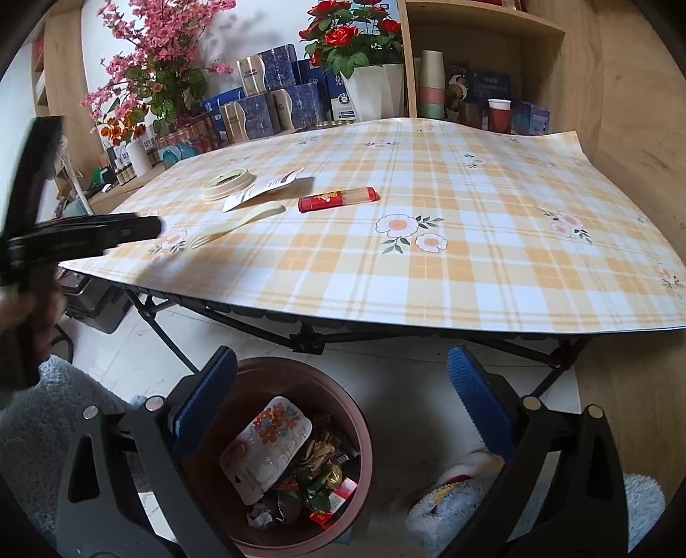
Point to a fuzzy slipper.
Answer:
(450, 493)

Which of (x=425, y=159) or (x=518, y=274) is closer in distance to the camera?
(x=518, y=274)

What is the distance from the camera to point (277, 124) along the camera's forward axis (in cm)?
81.4

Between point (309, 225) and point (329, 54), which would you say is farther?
point (329, 54)

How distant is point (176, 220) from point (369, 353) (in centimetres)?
56.0

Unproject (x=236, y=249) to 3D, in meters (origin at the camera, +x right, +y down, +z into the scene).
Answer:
(-0.103, -0.025, 0.239)

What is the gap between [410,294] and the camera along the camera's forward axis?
0.172m

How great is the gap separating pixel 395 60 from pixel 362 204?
0.511 meters

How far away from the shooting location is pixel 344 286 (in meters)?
0.186

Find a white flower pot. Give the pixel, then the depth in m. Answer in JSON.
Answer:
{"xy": [373, 89], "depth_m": 0.530}

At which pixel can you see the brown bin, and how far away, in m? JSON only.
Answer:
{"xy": [360, 429], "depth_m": 0.240}

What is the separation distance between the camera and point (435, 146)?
408 millimetres

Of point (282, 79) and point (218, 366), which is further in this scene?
point (282, 79)

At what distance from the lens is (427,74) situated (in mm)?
481

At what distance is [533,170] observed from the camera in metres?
0.322

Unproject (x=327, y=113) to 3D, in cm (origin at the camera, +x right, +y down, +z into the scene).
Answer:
(-5.7, -56.6, 80.5)

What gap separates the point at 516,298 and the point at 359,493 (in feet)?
0.733

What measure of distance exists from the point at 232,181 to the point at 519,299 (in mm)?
379

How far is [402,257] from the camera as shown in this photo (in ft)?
0.655

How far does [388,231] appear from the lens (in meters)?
0.228
